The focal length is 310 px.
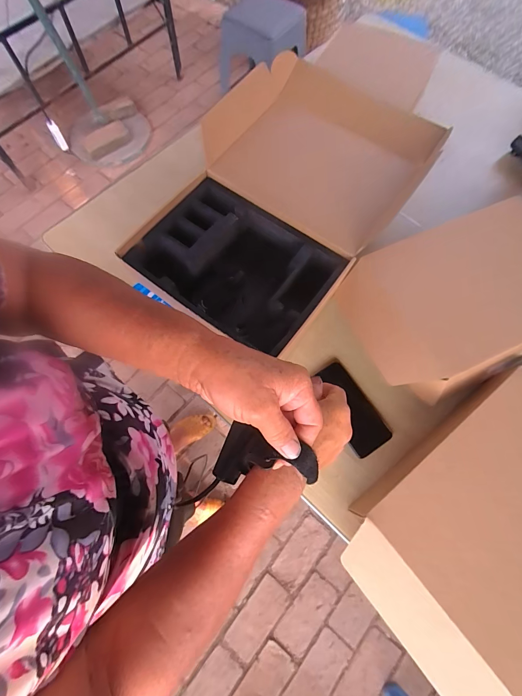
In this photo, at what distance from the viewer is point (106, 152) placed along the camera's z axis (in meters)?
1.879

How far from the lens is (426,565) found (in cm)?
41.5

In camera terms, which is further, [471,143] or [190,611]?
[471,143]

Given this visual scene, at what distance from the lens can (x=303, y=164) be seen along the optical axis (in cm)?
65.1

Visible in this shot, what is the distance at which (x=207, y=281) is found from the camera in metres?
0.630

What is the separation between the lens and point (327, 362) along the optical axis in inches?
23.86

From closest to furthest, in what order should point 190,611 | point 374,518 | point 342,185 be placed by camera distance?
point 190,611 < point 374,518 < point 342,185

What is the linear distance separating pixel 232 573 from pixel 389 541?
10.53 inches

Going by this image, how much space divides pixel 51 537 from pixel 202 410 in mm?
1117

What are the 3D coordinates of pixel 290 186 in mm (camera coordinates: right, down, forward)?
(61, -340, 661)

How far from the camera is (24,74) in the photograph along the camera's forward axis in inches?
54.08

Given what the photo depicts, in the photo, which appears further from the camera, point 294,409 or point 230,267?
point 230,267

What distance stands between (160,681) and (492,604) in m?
0.415

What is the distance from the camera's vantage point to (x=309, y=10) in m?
1.866

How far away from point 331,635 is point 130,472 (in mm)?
1190

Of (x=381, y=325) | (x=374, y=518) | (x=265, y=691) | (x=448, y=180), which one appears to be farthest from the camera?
(x=265, y=691)

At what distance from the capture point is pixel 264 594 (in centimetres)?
111.4

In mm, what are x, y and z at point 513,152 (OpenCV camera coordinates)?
(640, -496, 796)

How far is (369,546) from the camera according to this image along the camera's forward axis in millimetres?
432

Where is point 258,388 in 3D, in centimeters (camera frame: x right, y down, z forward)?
(-0.2, 2.9, 22.4)

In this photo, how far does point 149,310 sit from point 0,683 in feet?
0.753

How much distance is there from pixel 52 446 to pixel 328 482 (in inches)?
17.23

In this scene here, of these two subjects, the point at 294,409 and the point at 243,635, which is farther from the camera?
the point at 243,635
